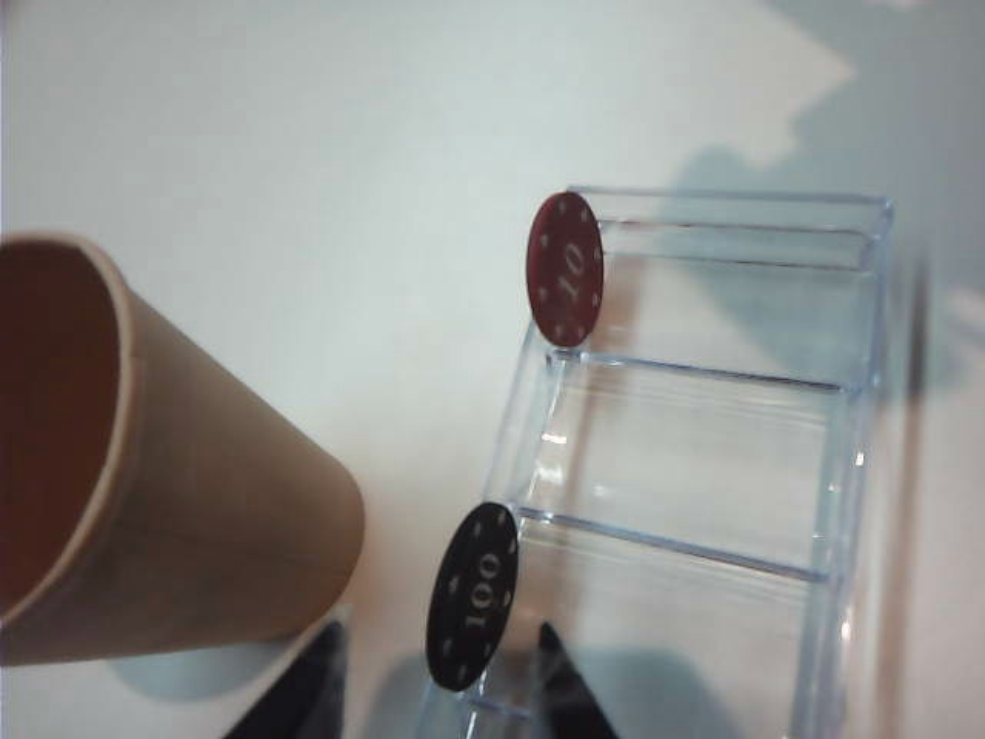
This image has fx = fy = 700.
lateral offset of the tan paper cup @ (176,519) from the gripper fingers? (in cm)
4.4 centimeters to the left.

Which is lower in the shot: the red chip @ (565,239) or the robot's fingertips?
The robot's fingertips.

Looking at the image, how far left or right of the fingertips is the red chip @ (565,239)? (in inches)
0.9 inches to the right.

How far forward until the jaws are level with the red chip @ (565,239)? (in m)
0.099 meters.

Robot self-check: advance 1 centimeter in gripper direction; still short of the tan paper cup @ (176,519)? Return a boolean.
True

